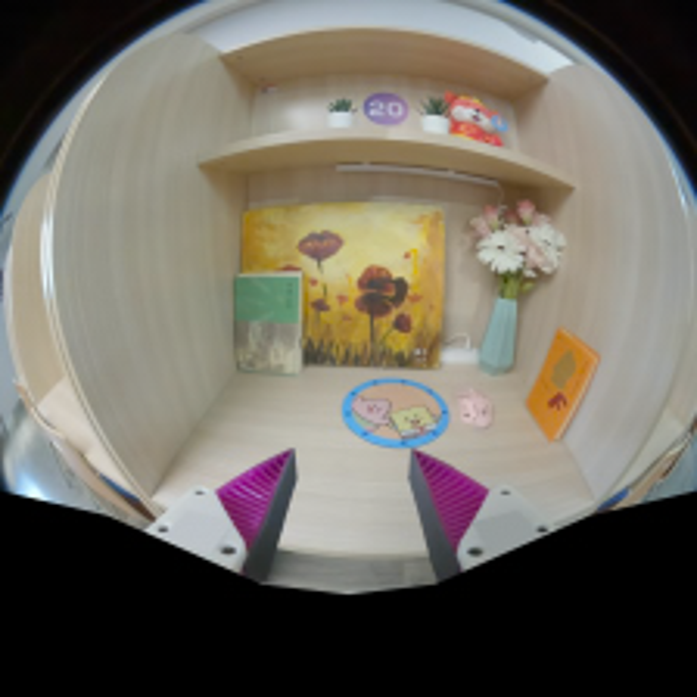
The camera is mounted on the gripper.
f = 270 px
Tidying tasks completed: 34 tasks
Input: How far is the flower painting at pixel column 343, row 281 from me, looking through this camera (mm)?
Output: 624
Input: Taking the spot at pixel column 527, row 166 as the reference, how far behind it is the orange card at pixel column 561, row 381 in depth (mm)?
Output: 71
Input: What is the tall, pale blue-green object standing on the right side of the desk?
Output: It is a vase.
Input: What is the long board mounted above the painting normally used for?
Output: Storing or displaying items.
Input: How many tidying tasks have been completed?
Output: A total of 34 tidying tasks have been completed.
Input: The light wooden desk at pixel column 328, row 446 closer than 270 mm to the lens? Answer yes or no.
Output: No.
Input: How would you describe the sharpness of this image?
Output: Slightly blurry and low in resolution.
